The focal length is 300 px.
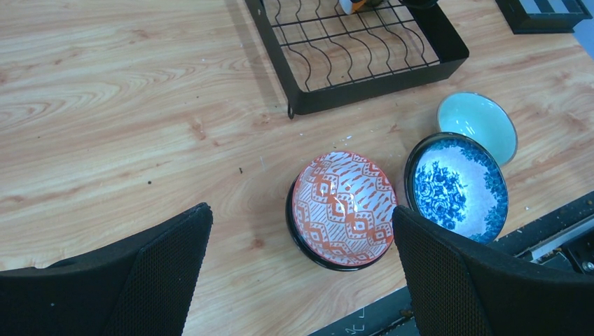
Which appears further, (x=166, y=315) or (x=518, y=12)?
(x=518, y=12)

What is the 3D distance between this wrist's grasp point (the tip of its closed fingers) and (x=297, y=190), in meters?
0.149

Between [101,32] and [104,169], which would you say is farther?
[101,32]

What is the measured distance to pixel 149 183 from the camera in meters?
0.365

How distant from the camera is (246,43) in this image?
46.9cm

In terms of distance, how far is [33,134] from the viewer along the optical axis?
362 mm

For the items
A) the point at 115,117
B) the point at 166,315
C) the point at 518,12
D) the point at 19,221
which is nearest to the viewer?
the point at 166,315

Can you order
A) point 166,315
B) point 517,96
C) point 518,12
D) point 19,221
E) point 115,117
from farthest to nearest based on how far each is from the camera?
point 518,12 > point 517,96 > point 115,117 > point 19,221 > point 166,315

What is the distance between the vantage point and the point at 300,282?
355 millimetres

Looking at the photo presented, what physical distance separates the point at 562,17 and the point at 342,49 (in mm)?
467

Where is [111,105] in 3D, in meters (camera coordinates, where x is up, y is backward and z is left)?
(0.086, -0.392, 0.251)

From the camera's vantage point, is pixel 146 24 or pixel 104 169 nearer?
pixel 104 169

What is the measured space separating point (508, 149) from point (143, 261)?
46.3cm

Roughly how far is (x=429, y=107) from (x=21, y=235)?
56.1 centimetres

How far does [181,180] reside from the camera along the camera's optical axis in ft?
1.224

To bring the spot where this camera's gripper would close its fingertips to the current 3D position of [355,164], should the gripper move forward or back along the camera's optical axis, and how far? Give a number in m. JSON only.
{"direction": "forward", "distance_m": 0.185}

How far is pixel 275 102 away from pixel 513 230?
38.9 centimetres

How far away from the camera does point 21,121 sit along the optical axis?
1.197ft

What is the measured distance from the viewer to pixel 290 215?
1.016 ft

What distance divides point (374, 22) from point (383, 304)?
450 millimetres

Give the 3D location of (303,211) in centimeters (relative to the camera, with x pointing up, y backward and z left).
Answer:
(-4.4, -33.0, -0.1)

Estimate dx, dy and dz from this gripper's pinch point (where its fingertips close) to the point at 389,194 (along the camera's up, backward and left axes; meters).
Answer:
(-0.007, -0.180, -0.095)

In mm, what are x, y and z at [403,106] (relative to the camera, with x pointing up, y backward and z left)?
(102, -478, -161)

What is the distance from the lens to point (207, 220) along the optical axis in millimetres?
144

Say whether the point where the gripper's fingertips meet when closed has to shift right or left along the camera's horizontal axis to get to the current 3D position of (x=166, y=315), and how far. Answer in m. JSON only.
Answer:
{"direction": "left", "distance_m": 0.045}

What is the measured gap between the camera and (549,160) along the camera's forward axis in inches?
19.34
